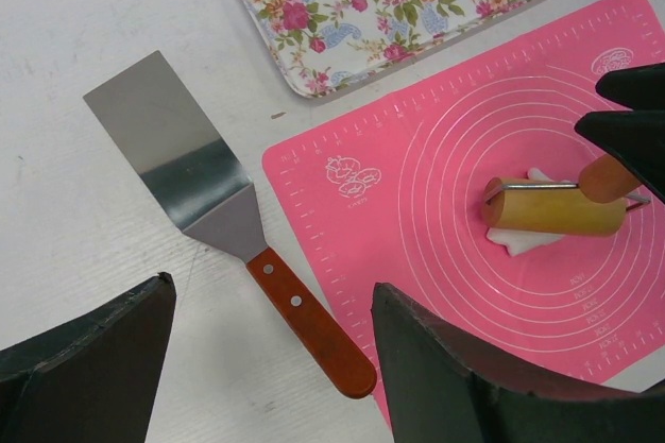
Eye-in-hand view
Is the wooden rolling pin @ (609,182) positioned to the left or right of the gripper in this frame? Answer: right
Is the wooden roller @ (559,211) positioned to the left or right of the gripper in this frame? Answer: right
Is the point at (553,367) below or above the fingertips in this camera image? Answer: below
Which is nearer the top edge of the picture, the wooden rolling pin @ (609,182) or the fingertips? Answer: the wooden rolling pin @ (609,182)
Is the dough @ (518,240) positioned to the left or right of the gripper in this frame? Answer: right
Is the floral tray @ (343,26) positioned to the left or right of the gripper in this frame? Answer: right
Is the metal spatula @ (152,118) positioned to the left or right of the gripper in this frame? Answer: left
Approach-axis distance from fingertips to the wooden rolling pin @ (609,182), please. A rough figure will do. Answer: ~11 cm
